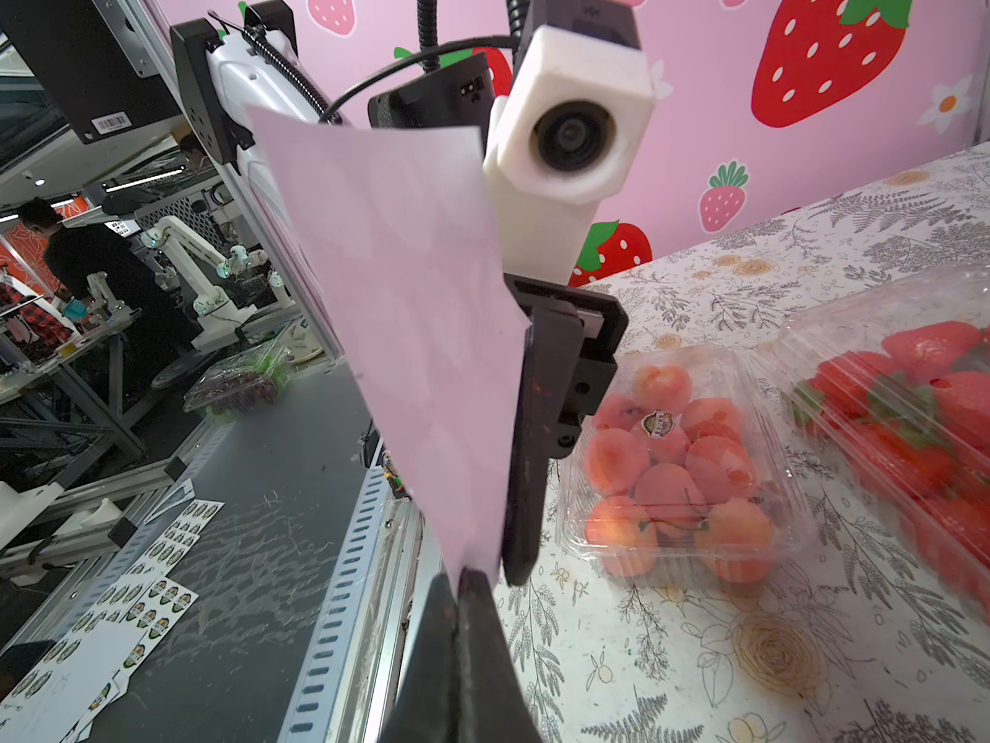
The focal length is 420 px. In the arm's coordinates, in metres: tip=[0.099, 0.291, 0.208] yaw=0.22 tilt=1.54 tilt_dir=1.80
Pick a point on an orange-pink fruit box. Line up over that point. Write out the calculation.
Orange-pink fruit box: pixel (680, 462)
Spot straight below the gripper: (458, 601)
Offset right in the image ≈ 0.109 m
Offset up in the image ≈ 0.162 m
Image right, in the arm's axes = (cos(yaw), sin(yaw)) = (cos(0.22), sin(0.22)) = (0.976, 0.218)
Image up, in the arm's axes = (-sin(yaw), cos(yaw)) = (-0.218, 0.976)
Move = offset right × image right + offset up × image up = 0.109 × (0.976, 0.218) + 0.162 × (-0.218, 0.976) = (0.071, 0.182) m
Target = tip + move = (0.099, 0.291) + (0.071, 0.182) = (0.170, 0.473) m
Distance to move = √(0.071² + 0.182²) = 0.195 m
Lined up to begin with (within 0.02 m)? 0.195 ≥ 0.02, so no
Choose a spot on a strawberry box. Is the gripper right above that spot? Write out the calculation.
Strawberry box: pixel (948, 437)
Spot straight below the gripper: (458, 601)
Offset right in the image ≈ 0.229 m
Offset up in the image ≈ 0.119 m
Image right, in the arm's axes = (cos(yaw), sin(yaw)) = (cos(0.22), sin(0.22)) = (0.976, 0.218)
Image up, in the arm's axes = (-sin(yaw), cos(yaw)) = (-0.218, 0.976)
Move = offset right × image right + offset up × image up = 0.229 × (0.976, 0.218) + 0.119 × (-0.218, 0.976) = (0.198, 0.166) m
Target = tip + move = (0.099, 0.291) + (0.198, 0.166) = (0.297, 0.457) m
Distance to move = √(0.198² + 0.166²) = 0.258 m
Lined up (within 0.02 m)? 0.258 ≥ 0.02, so no
